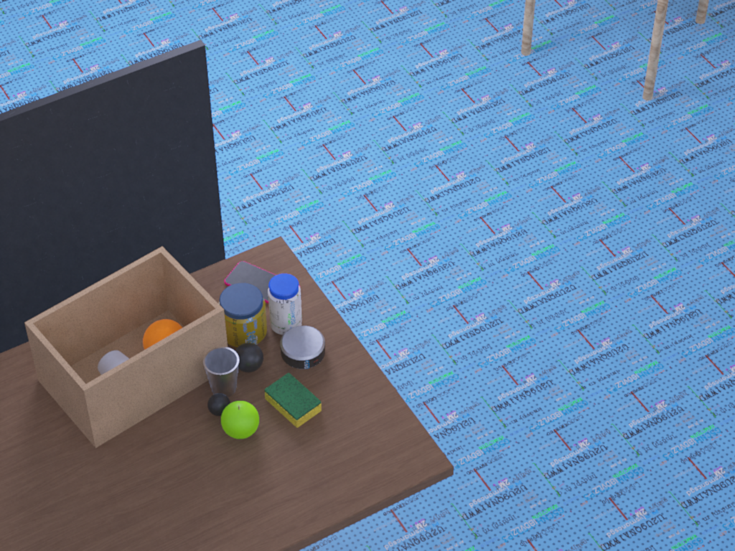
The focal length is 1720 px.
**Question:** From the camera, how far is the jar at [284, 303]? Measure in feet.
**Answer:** 10.6

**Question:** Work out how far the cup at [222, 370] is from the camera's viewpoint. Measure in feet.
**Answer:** 10.6

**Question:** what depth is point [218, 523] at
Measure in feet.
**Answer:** 9.9

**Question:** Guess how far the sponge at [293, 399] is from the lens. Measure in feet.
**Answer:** 10.4

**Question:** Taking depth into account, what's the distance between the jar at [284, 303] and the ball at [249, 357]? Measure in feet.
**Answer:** 0.4

